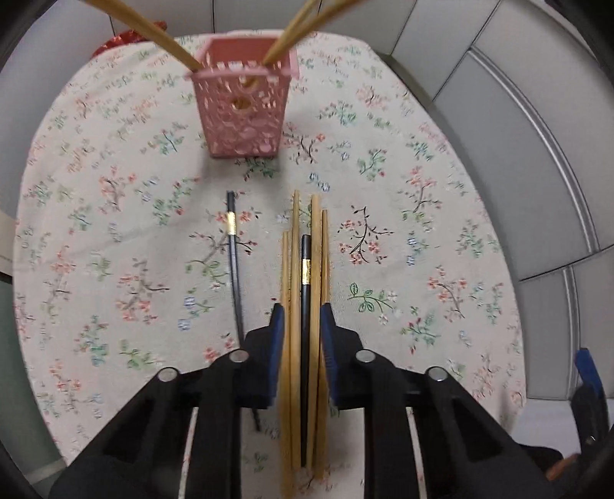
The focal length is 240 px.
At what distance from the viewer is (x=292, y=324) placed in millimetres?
167

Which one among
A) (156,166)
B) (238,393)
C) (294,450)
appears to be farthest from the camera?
(156,166)

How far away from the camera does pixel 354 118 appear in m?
0.244

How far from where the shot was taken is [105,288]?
15.1cm

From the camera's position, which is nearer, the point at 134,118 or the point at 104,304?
the point at 104,304

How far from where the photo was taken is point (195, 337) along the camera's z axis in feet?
0.513

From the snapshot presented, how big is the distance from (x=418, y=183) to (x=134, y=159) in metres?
0.305

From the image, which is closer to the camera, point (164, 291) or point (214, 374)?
point (214, 374)

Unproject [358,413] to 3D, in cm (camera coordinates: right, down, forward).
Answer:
(4.4, 12.8, 15.4)

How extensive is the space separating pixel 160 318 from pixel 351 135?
257 millimetres

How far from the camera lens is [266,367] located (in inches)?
2.98

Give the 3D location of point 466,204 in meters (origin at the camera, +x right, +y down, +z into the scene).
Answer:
(0.196, -0.060, 0.232)

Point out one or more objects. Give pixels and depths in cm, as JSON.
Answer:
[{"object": "tablecloth", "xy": [403, 238], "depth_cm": 20.4}, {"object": "holder", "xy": [246, 111], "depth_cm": 15.1}, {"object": "chopsticks", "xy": [296, 246], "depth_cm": 18.5}]

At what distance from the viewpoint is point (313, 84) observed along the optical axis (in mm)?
252

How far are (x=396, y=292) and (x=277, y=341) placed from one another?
0.435 feet

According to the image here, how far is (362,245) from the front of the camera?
0.643 feet

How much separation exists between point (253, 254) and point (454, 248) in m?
0.198

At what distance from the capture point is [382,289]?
0.615 feet
